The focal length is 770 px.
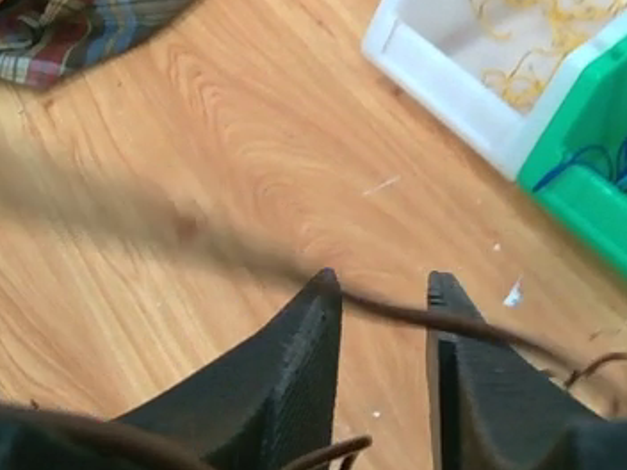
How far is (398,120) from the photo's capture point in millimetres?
432

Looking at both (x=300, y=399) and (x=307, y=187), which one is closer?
(x=300, y=399)

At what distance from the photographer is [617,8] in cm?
43.7

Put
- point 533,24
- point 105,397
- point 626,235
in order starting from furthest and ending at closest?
point 533,24
point 105,397
point 626,235

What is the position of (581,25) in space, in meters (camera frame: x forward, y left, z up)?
(0.437, -0.161, 0.125)

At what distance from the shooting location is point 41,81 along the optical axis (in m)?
0.474

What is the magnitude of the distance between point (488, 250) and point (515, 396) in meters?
0.304

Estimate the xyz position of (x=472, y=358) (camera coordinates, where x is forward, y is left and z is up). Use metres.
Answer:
(0.098, -0.021, -0.016)

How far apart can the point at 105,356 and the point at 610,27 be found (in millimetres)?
287

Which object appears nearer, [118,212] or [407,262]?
[407,262]

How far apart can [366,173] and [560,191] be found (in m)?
0.111

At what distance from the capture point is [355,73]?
0.453m

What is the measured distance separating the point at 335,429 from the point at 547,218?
0.150 m

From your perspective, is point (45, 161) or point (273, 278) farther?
point (45, 161)

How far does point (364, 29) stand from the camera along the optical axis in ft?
1.545

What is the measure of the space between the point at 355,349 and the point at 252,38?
0.219 meters

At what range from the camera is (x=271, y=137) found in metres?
0.438

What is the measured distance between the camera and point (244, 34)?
48.3 centimetres

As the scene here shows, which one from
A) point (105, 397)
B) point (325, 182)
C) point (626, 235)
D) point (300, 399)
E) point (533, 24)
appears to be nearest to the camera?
point (300, 399)

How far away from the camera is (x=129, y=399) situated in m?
0.373

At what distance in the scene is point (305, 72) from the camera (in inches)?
18.10

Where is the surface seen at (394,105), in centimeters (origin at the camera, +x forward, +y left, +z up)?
(43.7, -4.7, 7.5)

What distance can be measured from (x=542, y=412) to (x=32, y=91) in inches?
18.09
